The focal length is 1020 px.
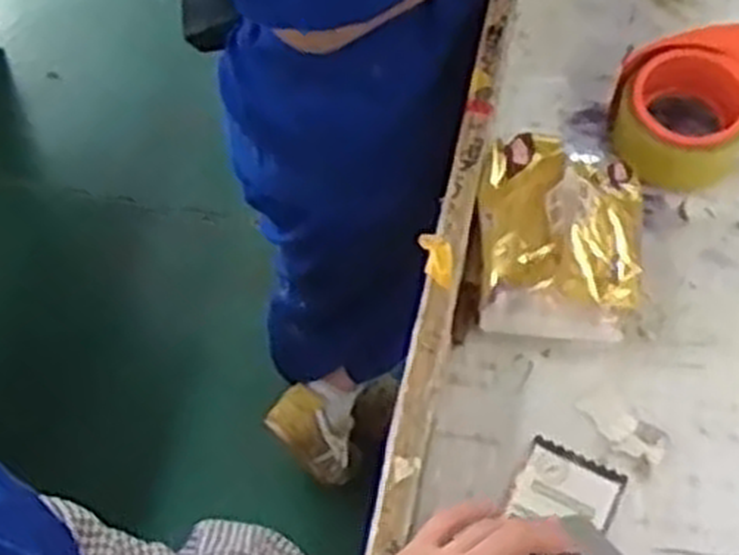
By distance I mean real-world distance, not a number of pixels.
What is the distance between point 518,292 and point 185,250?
1371 millimetres

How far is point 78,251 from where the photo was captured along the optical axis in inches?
77.53

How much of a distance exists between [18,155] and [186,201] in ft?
1.150

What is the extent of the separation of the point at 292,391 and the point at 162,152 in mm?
892

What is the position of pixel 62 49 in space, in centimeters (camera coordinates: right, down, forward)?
(-62.4, -46.4, 206.3)

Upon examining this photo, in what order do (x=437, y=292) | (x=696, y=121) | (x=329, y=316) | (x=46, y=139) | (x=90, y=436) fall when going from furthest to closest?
(x=46, y=139) → (x=90, y=436) → (x=329, y=316) → (x=696, y=121) → (x=437, y=292)

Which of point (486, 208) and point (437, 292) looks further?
point (486, 208)

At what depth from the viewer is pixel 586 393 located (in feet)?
2.239

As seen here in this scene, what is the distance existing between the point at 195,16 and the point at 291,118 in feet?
0.407

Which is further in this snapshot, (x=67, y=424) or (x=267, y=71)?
(x=67, y=424)

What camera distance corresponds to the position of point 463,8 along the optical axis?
0.768 meters

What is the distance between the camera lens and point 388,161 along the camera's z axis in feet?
2.752

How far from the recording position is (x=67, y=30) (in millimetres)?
2059

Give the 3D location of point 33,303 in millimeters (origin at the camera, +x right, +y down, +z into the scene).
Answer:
(-635, 49, 1913)

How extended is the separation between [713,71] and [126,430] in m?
1.347

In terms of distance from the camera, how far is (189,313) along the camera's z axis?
193.3 cm

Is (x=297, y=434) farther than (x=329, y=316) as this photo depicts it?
Yes

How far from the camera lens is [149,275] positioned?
196.4 cm

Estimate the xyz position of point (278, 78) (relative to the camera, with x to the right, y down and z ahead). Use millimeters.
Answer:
(-73, -158, 810)

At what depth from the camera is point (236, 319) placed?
190.2cm

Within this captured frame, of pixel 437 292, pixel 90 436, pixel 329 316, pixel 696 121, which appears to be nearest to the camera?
pixel 437 292

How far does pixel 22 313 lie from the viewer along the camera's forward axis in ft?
6.314

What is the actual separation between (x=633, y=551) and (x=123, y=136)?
1696 mm
